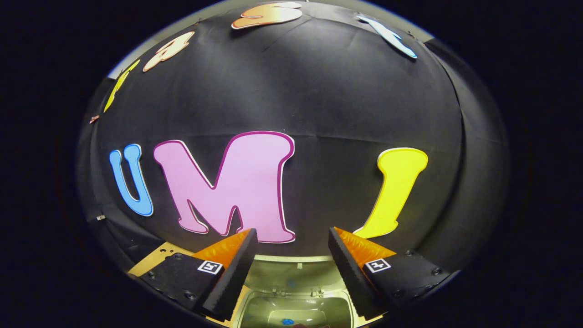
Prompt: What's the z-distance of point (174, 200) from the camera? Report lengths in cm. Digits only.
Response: 28.6

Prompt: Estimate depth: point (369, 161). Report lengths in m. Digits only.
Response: 0.256

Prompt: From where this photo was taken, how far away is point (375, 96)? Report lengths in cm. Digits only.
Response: 21.9

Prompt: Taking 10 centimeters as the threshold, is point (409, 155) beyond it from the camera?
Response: yes

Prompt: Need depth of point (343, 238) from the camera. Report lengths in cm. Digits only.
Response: 11.2

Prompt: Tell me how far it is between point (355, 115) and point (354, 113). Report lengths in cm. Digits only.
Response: 0.6

